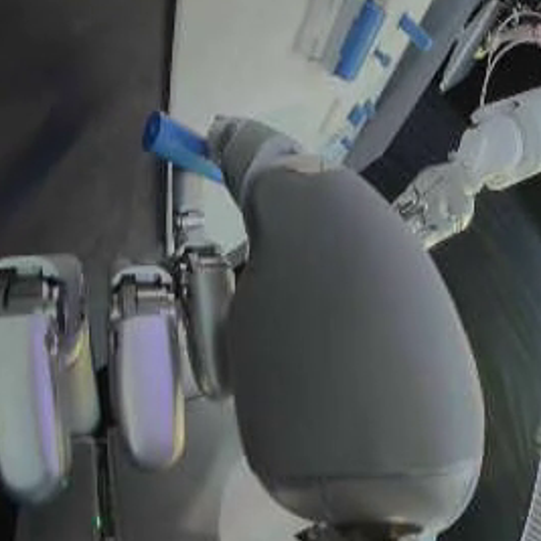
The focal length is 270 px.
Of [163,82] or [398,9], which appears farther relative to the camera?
[398,9]

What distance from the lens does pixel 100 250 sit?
19.3 cm

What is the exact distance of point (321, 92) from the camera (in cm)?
26.0

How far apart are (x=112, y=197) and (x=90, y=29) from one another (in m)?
0.101

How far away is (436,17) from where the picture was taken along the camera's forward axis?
0.330 metres

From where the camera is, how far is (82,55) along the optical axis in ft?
0.287

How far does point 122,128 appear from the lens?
5.29 inches

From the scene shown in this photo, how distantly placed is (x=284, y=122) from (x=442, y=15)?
389 millimetres

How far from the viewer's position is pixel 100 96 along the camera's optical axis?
109 millimetres

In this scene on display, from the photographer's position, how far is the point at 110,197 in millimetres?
164

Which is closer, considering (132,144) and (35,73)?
(35,73)

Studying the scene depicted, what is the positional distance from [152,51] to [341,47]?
6.22 inches

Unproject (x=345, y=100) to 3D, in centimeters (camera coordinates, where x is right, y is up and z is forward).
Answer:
(10.0, 17.3, 31.5)

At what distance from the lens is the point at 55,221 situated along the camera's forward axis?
140 mm

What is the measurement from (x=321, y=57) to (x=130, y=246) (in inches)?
8.33

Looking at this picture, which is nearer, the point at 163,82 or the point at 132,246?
the point at 163,82

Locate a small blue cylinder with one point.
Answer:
(183, 144)

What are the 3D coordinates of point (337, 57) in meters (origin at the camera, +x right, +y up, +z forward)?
(0.060, 0.144, 0.200)
